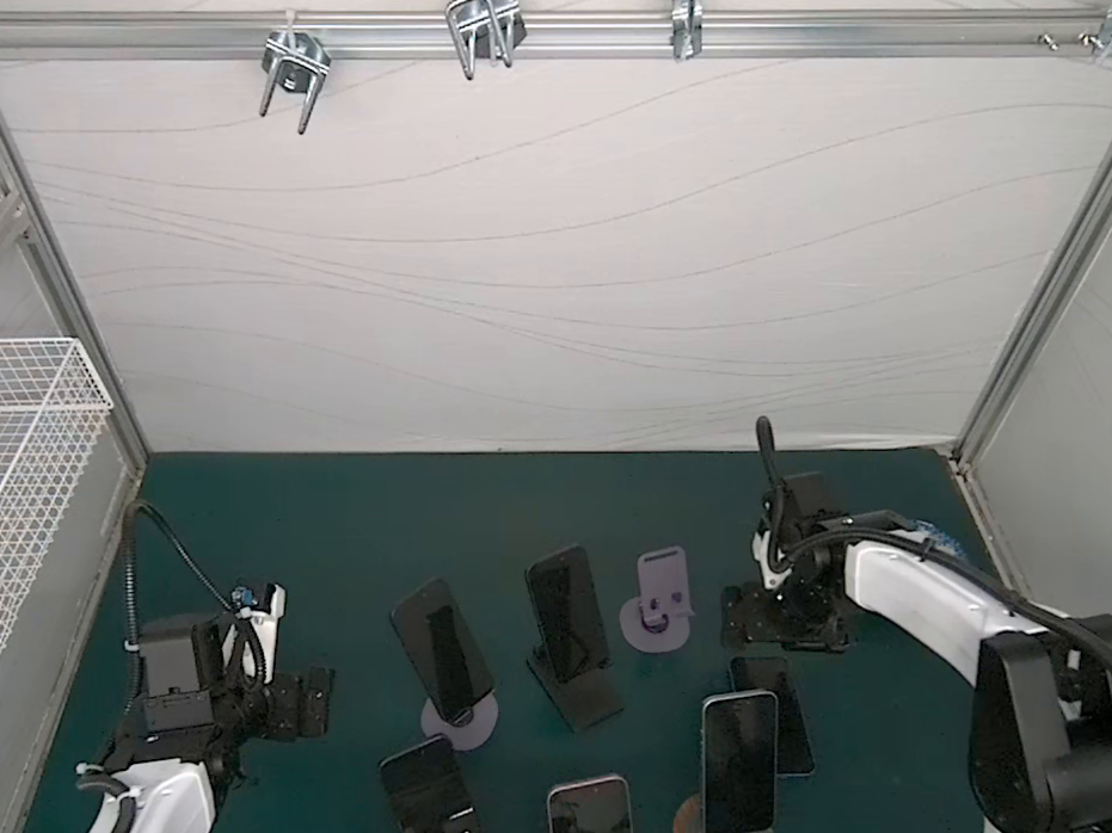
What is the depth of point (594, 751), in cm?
97.2
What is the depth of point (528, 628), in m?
0.919
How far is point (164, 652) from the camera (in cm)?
67.5
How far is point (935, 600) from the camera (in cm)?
61.8
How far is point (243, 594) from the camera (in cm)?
77.2
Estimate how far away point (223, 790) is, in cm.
65.7
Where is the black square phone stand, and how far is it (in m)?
(584, 691), 0.993 m
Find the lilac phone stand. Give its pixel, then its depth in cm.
(658, 619), 100.7 cm
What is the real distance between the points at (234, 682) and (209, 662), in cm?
8.1
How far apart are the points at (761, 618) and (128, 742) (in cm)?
59.3
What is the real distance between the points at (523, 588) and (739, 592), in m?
0.225
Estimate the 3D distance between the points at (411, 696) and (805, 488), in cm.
43.9
